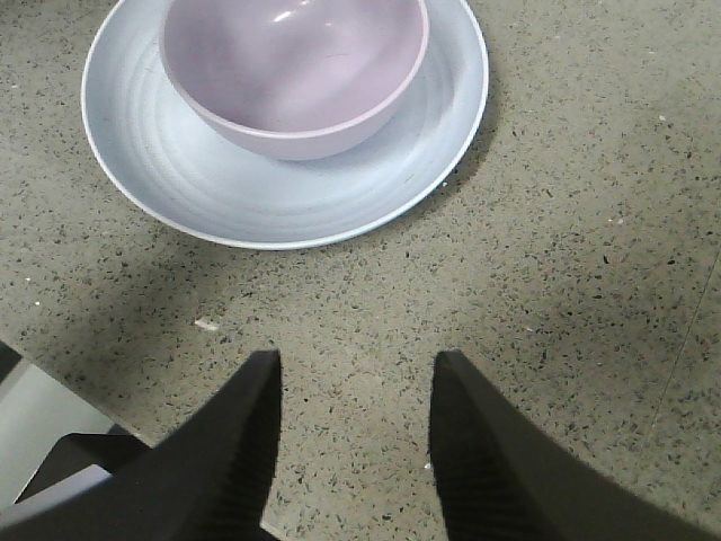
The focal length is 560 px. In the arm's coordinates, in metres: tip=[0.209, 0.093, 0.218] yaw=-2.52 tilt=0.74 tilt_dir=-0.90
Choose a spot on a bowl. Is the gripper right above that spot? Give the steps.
Bowl: pixel (296, 79)
Going straight down, the gripper lands at: (368, 433)
Offset right in the picture ≈ -0.044 m
Offset up in the picture ≈ 0.201 m
Picture right, in the arm's axes = (cos(yaw), sin(yaw)) = (cos(-2.52), sin(-2.52)) = (-0.813, -0.582)
Picture up, in the arm's axes = (-sin(yaw), cos(yaw)) = (0.582, -0.813)
Move = offset right × picture right + offset up × picture up = -0.044 × (-0.813, -0.582) + 0.201 × (0.582, -0.813) = (0.153, -0.138) m
New position = tip + move = (0.209, 0.093) + (0.153, -0.138) = (0.362, -0.045) m
Length of the move = √(0.153² + (-0.138)²) = 0.206 m
Lined up (within 0.02 m)? 0.206 ≥ 0.02, so no
